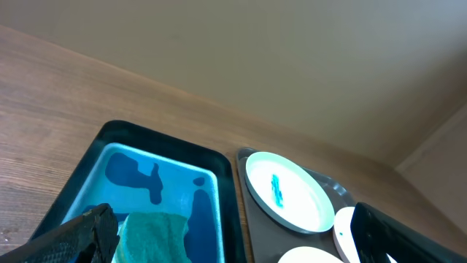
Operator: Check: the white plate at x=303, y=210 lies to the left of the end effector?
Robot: Nope
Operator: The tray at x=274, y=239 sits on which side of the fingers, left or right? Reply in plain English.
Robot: The lateral correction needed for the tray at x=274, y=239 is to the right.
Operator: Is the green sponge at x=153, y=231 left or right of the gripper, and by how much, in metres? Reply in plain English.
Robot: The left/right gap between the gripper fingers and the green sponge at x=153, y=231 measures 0.078 m to the left.
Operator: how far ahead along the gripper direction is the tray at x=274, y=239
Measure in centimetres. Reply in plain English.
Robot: The gripper's remaining advance to be level with the tray at x=274, y=239 is 16.5 cm.
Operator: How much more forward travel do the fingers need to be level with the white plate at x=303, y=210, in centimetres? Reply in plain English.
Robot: Looking down the gripper's axis, the fingertips are behind the white plate at x=303, y=210 by 24.8 cm.
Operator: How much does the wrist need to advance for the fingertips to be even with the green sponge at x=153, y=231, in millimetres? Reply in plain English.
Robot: Counting only the direction the gripper points, the green sponge at x=153, y=231 is ahead of the jaw tips by 93 mm.
